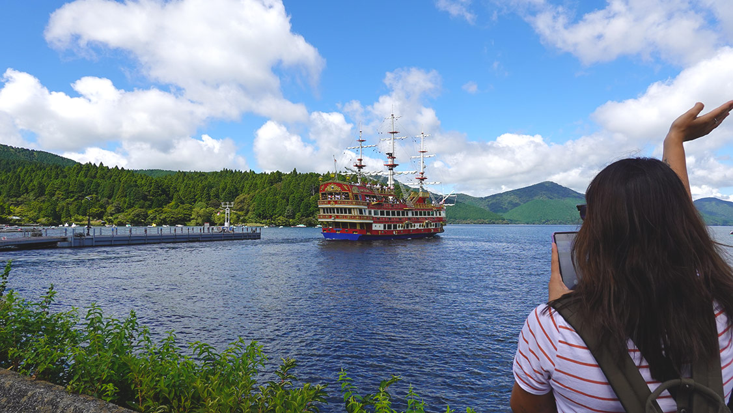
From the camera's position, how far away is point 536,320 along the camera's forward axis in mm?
1782

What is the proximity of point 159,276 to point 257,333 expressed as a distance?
1810 centimetres

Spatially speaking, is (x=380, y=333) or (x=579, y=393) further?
(x=380, y=333)

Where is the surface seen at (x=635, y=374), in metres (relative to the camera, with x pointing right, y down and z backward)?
(0.98, 0.61, -1.53)

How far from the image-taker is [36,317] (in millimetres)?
6820

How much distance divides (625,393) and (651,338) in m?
0.25

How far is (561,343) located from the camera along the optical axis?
170cm

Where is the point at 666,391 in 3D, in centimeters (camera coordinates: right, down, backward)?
(115, 71, -161)

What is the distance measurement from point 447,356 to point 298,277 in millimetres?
19266

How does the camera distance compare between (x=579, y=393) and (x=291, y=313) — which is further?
(x=291, y=313)

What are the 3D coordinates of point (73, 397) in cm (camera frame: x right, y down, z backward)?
(-334, 218, -479)

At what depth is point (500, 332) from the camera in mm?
17172

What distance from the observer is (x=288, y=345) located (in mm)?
14859

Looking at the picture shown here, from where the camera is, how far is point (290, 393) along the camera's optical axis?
5.46 metres

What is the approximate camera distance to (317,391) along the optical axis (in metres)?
5.55

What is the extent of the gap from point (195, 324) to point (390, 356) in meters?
8.59

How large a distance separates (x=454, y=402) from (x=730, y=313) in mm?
10325

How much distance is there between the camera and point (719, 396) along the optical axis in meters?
1.52

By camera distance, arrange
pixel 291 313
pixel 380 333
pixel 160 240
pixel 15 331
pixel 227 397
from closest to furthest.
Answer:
pixel 227 397
pixel 15 331
pixel 380 333
pixel 291 313
pixel 160 240

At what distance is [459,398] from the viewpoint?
11.1 metres

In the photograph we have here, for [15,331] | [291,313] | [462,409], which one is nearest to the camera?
[15,331]

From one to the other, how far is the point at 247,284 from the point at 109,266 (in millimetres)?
15428

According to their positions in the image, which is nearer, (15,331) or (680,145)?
(680,145)
